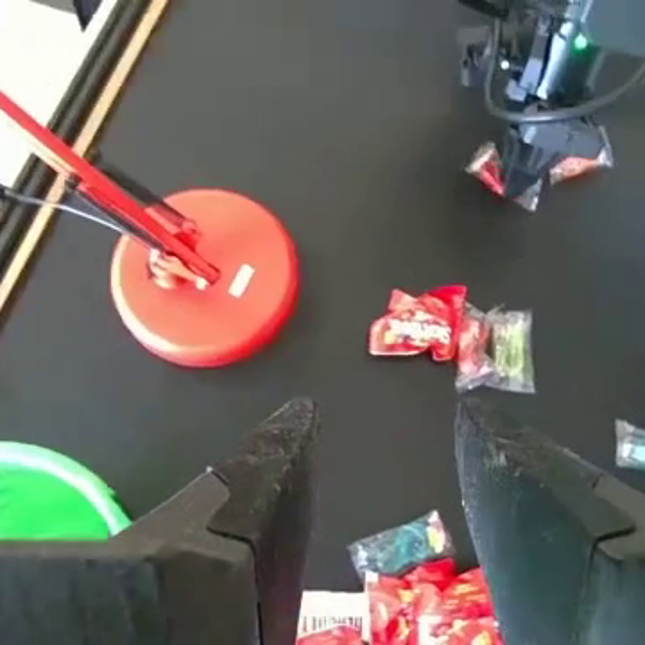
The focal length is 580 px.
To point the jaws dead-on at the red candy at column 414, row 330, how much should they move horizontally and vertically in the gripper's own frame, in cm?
To center the red candy at column 414, row 330 on the tool axis, the gripper moves 4.8 centimetres to the right and 10.7 centimetres down.
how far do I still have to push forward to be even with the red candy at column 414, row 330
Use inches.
The forward distance from the fingertips along the gripper's pointing direction to the red candy at column 414, row 330 is 13.5 inches.
